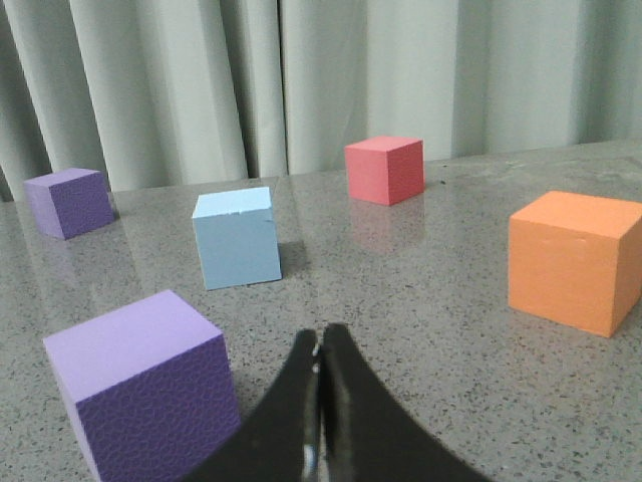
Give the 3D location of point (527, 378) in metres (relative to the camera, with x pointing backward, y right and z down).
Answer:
(-0.258, 0.108, 0.077)

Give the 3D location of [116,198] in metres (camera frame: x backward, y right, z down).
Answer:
(-0.664, -0.269, -0.042)

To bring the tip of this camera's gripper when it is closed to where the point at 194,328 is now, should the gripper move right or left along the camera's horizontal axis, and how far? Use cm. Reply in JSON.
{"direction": "left", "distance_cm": 5.8}

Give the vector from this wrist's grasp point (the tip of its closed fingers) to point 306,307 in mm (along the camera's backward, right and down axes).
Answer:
(-230, -11, 23)

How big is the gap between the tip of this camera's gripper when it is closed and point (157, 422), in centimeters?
11.9

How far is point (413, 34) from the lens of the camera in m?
0.655

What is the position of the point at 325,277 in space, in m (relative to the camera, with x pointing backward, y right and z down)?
(-0.387, 0.006, 0.038)

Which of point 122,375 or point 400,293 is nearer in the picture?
point 122,375

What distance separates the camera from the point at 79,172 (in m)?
0.556

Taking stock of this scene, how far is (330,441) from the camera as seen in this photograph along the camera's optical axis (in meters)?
0.092

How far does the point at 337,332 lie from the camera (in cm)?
10.9

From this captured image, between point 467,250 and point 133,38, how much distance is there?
0.534 meters

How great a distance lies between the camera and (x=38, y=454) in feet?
0.797

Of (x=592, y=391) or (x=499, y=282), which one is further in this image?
(x=499, y=282)

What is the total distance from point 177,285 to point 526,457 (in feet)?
0.930

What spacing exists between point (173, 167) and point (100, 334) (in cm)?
54.7

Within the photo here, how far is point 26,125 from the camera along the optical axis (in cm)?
71.2

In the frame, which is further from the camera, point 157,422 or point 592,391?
point 592,391

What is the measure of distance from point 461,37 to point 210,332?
0.570 m

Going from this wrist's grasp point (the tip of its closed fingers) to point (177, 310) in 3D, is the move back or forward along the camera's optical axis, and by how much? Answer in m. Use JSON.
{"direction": "forward", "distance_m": 0.120}

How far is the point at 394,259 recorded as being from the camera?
1.325 feet

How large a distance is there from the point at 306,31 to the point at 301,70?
0.157ft

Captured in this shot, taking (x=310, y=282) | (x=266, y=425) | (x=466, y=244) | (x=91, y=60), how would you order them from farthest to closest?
(x=91, y=60) → (x=466, y=244) → (x=310, y=282) → (x=266, y=425)

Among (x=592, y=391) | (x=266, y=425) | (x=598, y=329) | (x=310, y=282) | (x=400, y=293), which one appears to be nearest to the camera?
(x=266, y=425)

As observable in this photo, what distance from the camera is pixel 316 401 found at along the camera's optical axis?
84 mm

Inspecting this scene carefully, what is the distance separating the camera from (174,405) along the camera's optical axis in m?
0.205
